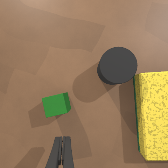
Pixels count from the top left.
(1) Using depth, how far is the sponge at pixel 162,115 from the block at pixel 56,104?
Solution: approximately 13cm
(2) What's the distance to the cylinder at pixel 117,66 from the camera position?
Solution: approximately 16cm
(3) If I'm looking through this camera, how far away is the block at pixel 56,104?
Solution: approximately 16cm
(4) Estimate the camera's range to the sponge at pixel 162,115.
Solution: approximately 17cm
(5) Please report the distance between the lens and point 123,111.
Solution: approximately 20cm
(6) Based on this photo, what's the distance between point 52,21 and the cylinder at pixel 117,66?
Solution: approximately 13cm
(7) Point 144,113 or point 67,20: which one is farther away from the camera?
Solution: point 67,20
